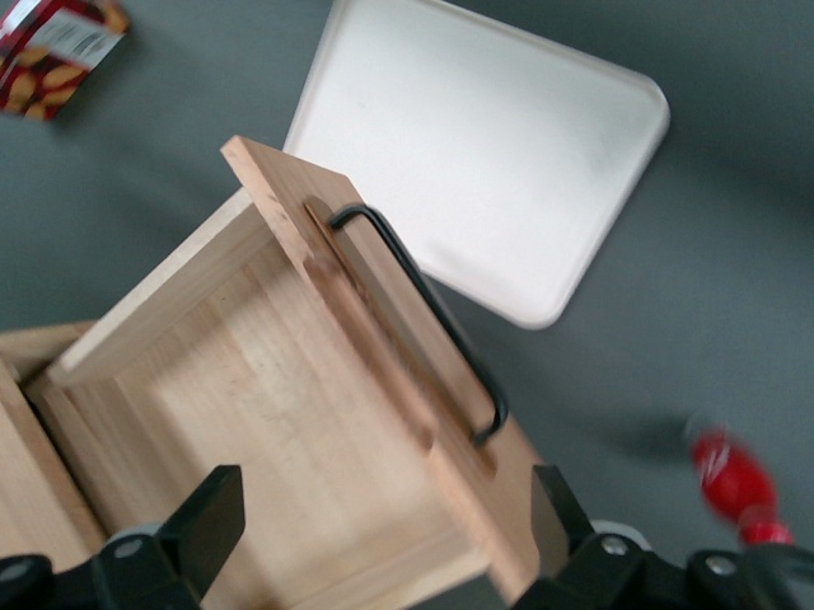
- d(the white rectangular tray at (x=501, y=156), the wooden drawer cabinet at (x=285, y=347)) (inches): 12.1
